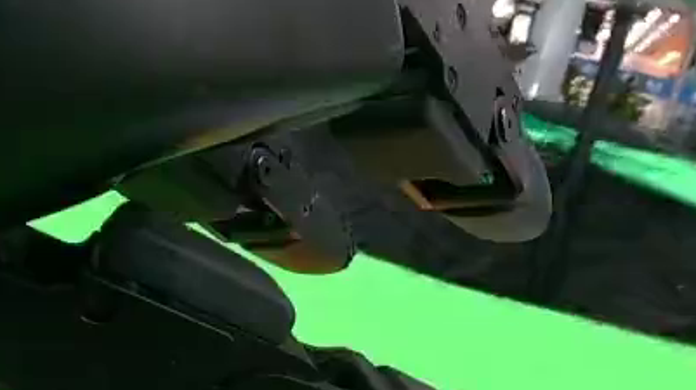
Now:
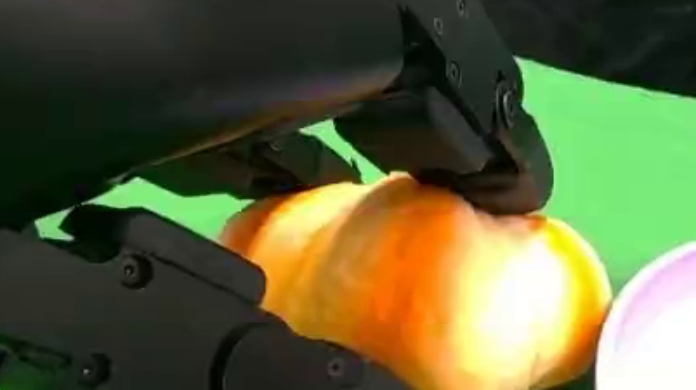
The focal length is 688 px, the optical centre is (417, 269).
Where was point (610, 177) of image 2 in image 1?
[476, 373]
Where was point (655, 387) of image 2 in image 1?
out of view
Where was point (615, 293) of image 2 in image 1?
out of view
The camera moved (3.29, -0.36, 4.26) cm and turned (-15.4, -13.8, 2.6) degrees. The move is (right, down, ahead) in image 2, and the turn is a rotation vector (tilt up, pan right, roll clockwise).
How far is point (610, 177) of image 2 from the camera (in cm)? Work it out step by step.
Same point in image 1: (476, 373)
Lens distortion: small
Corrected for the turn = (476, 373) rotated by (15.4, 13.8, -2.6) degrees = (651, 180)
Parallax in x = 651 - 610 = 41 px
Pixels from centre = 651 - 417 = 234 px
Depth = (focal length · move right - pixels from centre · move ahead) / parallax = (688 · 3.29 - 234 · 4.26) / 41 = (2263.52 - 996.84) / 41 = 1266.68 / 41 = 30.9 cm
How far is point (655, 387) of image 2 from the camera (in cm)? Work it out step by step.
Same point in image 1: out of view, so can't triangulate
Estimated depth ≈ 17.8 cm
